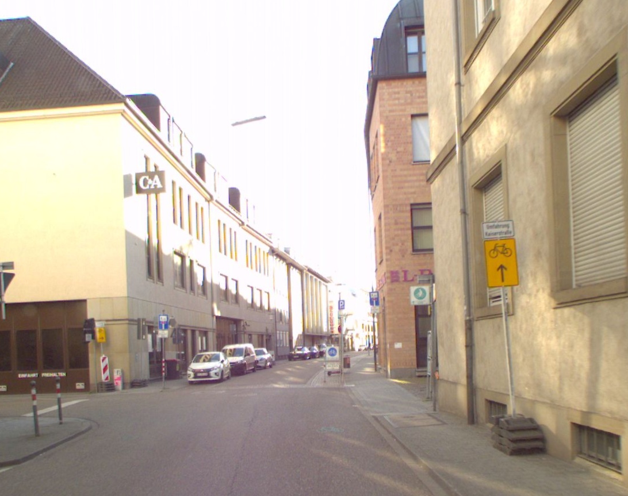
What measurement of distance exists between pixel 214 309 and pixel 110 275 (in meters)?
15.5

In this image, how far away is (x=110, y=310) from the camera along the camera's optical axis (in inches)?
936

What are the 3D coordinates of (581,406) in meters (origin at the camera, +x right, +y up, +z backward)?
(2.90, -1.73, -6.11)

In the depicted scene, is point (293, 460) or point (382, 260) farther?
point (382, 260)

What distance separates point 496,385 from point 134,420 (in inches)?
313

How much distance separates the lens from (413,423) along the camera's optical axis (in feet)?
32.9

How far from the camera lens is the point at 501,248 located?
7.63 m

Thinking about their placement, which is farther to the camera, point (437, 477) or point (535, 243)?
point (535, 243)

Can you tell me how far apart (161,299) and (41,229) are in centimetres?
662

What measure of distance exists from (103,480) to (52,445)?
3360 millimetres

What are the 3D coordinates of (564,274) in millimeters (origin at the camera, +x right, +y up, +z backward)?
(2883, -342, -6778)

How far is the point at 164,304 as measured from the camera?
28569mm

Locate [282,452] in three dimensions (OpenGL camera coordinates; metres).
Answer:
(-0.47, -2.93, -7.75)

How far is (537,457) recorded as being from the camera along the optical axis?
263 inches

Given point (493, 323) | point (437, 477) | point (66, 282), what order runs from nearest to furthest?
point (437, 477), point (493, 323), point (66, 282)

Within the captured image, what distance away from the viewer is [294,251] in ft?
240

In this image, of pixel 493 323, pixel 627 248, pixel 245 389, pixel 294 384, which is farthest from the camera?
pixel 294 384

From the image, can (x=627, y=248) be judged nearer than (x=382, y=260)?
Yes

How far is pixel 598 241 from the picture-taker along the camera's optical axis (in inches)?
248

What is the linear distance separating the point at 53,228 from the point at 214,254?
1634 cm

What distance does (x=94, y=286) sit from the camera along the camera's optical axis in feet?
78.5

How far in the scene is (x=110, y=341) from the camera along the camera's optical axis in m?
23.5

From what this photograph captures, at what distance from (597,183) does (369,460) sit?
4129 millimetres
